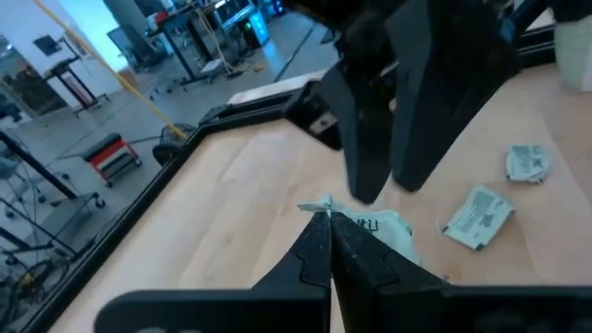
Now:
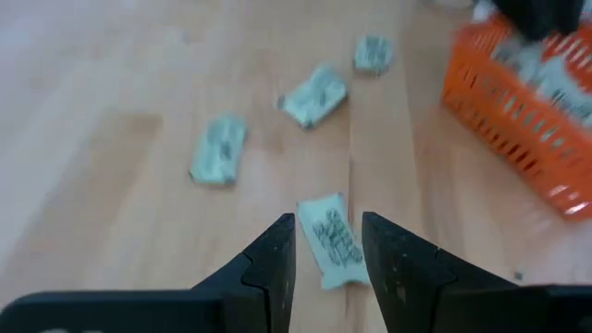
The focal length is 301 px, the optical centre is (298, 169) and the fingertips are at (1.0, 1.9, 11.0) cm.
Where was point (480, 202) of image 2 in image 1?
out of view
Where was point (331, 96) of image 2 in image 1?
[495, 215]
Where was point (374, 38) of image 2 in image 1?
[522, 147]
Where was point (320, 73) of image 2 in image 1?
[477, 192]
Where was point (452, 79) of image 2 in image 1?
out of view
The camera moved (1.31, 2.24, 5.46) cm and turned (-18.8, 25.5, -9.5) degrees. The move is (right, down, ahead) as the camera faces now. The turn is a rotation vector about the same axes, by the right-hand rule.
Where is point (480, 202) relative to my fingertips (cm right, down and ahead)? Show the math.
In image 1: out of view, so can't triangulate
Depth ≈ 19.9 cm
Right of the camera ≈ 12.2 cm
Down from the camera ≈ 2.2 cm
From the fingertips = (right, down, depth) - fingertips = (12.2, 2.2, 19.9) - (1.0, 1.9, 11.0) = (11.2, 0.3, 8.9) cm
Is that point where the fingertips would close? no
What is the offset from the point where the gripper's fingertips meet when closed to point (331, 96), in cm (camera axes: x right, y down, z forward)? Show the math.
In image 1: (495, 215)
Lens distortion: small
With the camera's turn undone = (495, 215) rotated by (18.8, -25.5, 9.5) degrees = (337, 132)
Disparity in y = 132 - 96 = 36 px
Pixels from centre = 132 - 169 = -37 px
Depth = (focal length × move down - pixels from centre × move ahead) / disparity = (301 × 2.24 - (-37) × 5.46) / 36 = (674.24 - (-202.02)) / 36 = 876.26 / 36 = 24.3 cm
Right of the camera = (x - centre x) × depth / focal length = (331 - 298) × 24.3 / 301 = 2.7 cm
Down from the camera = (y - centre y) × depth / focal length = (96 - 169) × 24.3 / 301 = -5.9 cm
From the fingertips = (right, down, depth) - fingertips = (2.7, -5.9, 24.3) - (1.0, 1.9, 11.0) = (1.7, -7.8, 13.3) cm
Is that point where the fingertips would close? no
